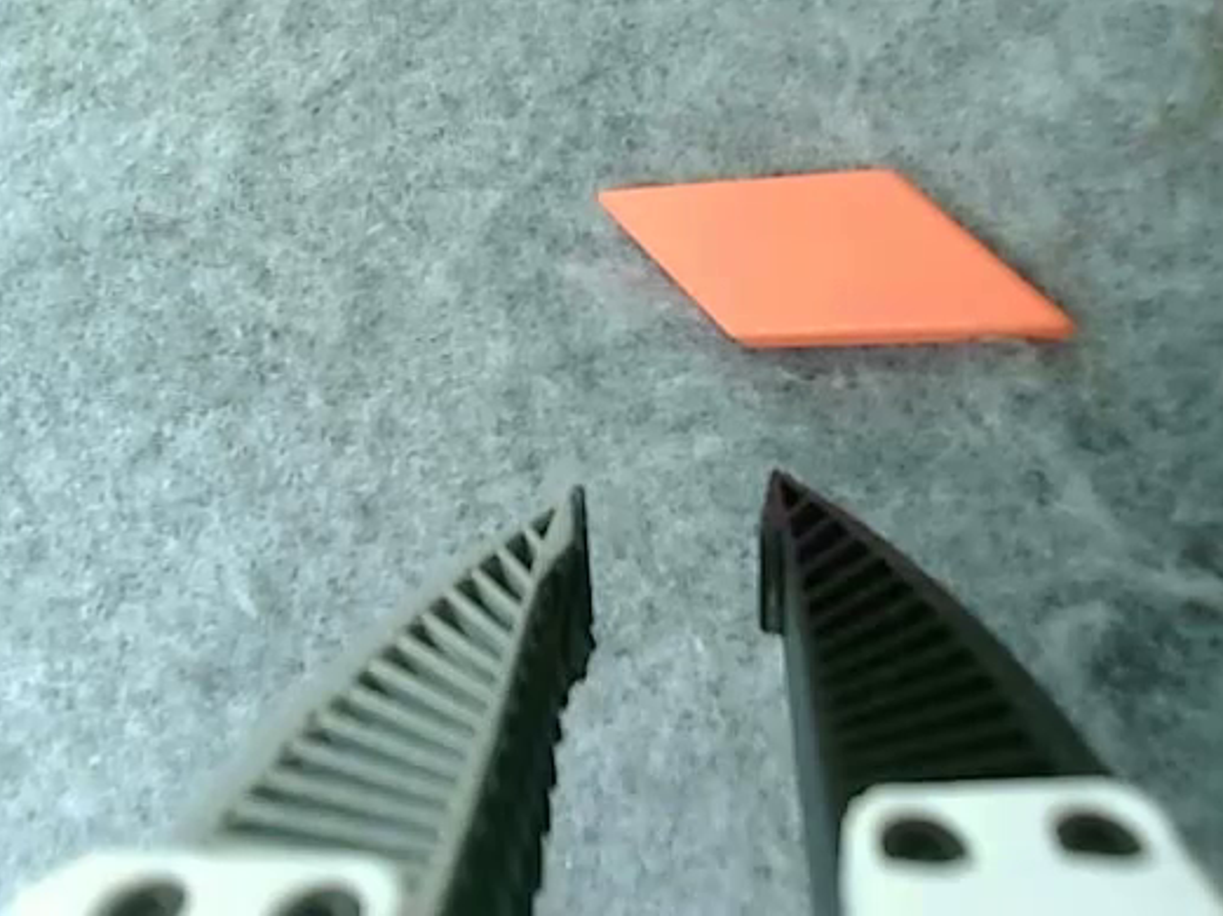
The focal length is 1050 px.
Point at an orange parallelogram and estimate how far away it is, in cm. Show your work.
Pixel: (836, 259)
Endpoints: (832, 173), (838, 346)
Size in pixels = sqrt((838 - 832)^2 + (346 - 173)^2) = 173 px
Real size: about 2.5 cm
Depth = focal length * real size / size in pixels = 1050 * 2.5 / 173 = 15.2 cm
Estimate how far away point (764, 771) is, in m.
0.148
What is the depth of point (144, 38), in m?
0.214
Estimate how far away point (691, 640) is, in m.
0.154
